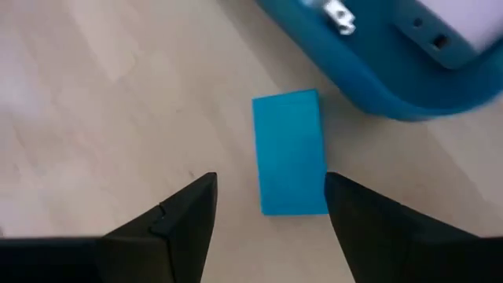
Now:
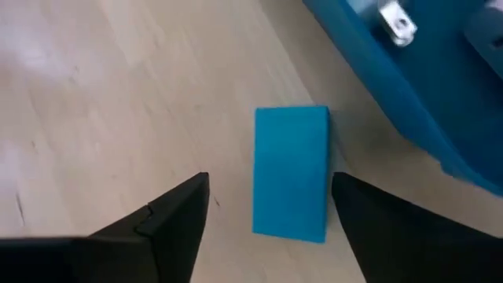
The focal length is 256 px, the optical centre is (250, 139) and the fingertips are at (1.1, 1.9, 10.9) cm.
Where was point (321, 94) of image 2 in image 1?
[291, 86]
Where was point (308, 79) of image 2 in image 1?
[277, 75]
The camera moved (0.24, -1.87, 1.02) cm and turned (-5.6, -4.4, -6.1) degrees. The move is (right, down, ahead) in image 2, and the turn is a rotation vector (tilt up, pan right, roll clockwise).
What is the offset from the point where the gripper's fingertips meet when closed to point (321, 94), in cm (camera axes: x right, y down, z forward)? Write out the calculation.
Match in image 1: (291, 86)
Lens distortion: small
Without the rotation = (291, 86) rotated by (5.6, 4.4, 6.1) degrees = (320, 64)
Shift in y = 64 − 94 = -30 px
Pixels from centre = 64 − 139 = -75 px
Depth = (focal length × move down − pixels from centre × move ahead) / shift = (256 × (-1.87) − (-75) × 1.02) / (-30) = (-478.72 − (-76.5)) / (-30) = -402.22 / (-30) = 13.4 cm
Right of the camera = (x − centre x) × depth / focal length = (321 − 250) × 13.4 / 256 = 3.7 cm
Down from the camera = (y − centre y) × depth / focal length = (94 − 139) × 13.4 / 256 = -2.4 cm
Offset = (right, down, depth) − fingertips = (3.7, -2.4, 13.4) − (1.1, 1.9, 10.9) = (2.6, -4.3, 2.5) cm
Would the fingertips close on that exact spot? no
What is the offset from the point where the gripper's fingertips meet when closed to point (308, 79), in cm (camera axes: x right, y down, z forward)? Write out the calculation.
Match in image 1: (277, 75)
Lens distortion: small
Without the rotation = (277, 75) rotated by (5.6, 4.4, 6.1) degrees = (307, 51)
Shift in y = 51 − 79 = -28 px
Pixels from centre = 51 − 139 = -88 px
Depth = (focal length × move down − pixels from centre × move ahead) / shift = (256 × (-1.87) − (-88) × 1.02) / (-28) = (-478.72 − (-89.76)) / (-28) = -388.96 / (-28) = 13.9 cm
Right of the camera = (x − centre x) × depth / focal length = (308 − 250) × 13.9 / 256 = 3.1 cm
Down from the camera = (y − centre y) × depth / focal length = (79 − 139) × 13.9 / 256 = -3.3 cm
Offset = (right, down, depth) − fingertips = (3.1, -3.3, 13.9) − (1.1, 1.9, 10.9) = (2.0, -5.2, 3.0) cm
Would the fingertips close on that exact spot? no
